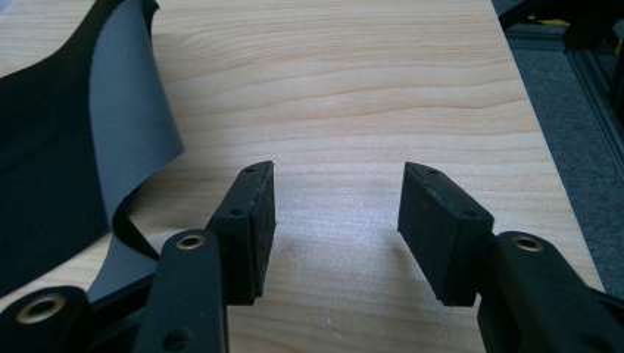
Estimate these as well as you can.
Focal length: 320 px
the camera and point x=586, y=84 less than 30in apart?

no

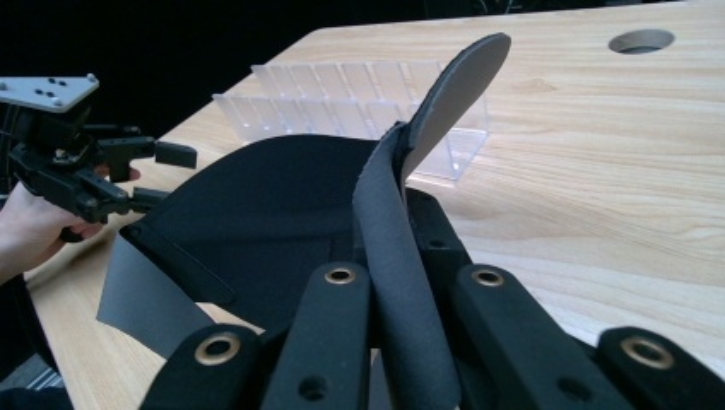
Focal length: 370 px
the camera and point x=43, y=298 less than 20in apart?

yes

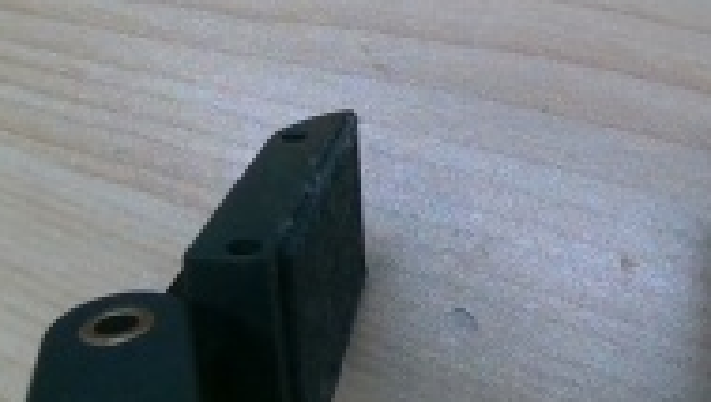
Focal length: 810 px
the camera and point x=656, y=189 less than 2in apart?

no

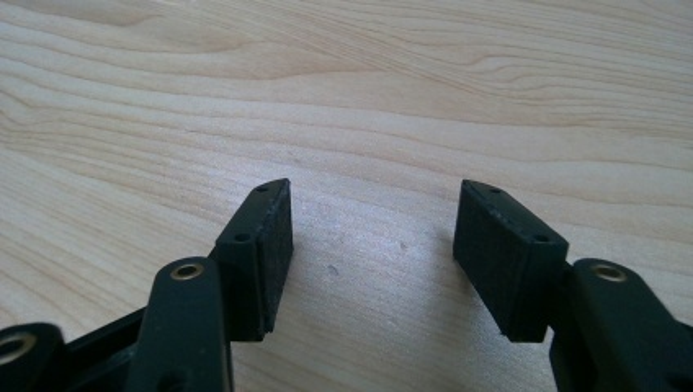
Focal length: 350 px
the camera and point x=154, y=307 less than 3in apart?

yes

